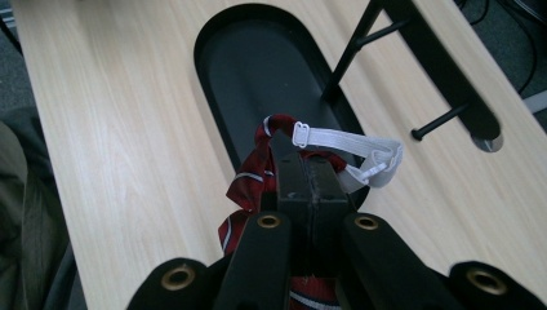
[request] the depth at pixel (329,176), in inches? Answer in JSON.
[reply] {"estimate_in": 3.6}
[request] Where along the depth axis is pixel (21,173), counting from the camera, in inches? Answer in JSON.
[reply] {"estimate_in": 14.2}
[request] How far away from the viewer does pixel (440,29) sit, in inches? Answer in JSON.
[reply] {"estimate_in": 16.5}
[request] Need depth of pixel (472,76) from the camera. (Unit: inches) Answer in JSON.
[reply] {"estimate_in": 15.7}
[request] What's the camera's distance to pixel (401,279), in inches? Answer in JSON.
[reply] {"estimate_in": 2.1}
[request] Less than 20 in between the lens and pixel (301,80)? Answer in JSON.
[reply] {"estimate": true}
